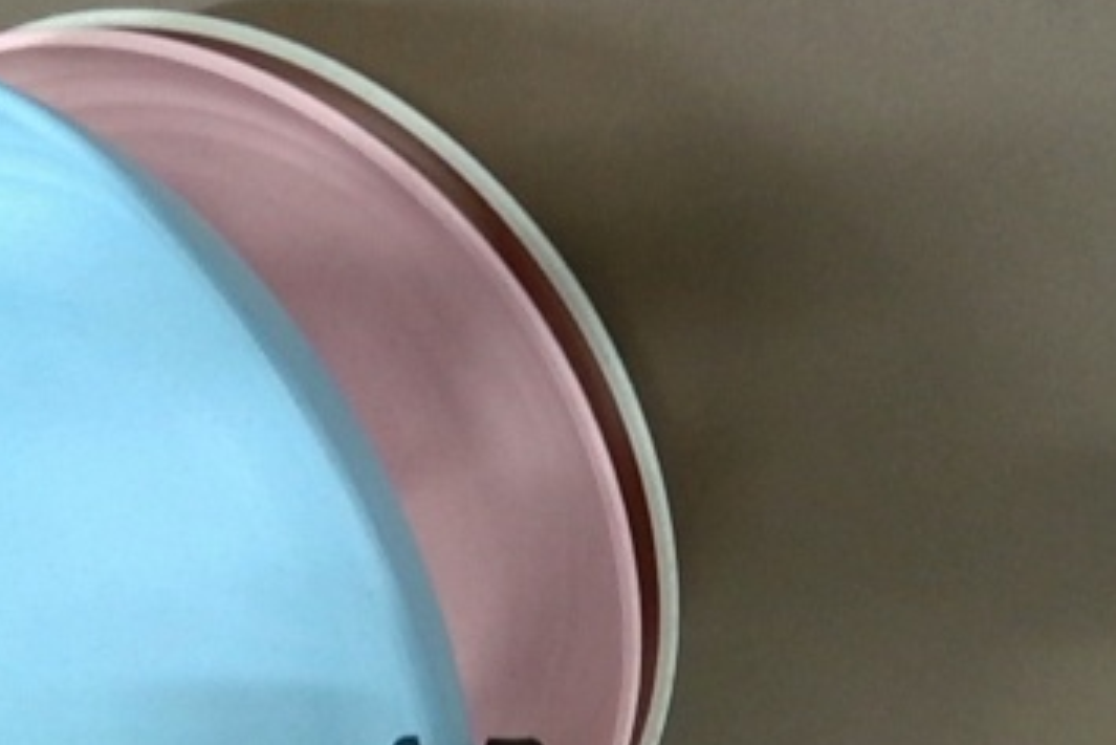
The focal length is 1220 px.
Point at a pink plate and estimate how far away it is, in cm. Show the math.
Location: (466, 388)
Endpoints: (142, 36), (653, 710)
Span in pixels = sqrt((653 - 142)**2 + (710 - 36)**2) = 846 px
Real span ~ 13.9 cm
Distance from the camera = focal length * real span / span in pixels = 1220 * 13.9 / 846 = 20.0 cm
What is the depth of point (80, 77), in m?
0.204
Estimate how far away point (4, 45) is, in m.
0.208
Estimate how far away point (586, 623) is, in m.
0.196
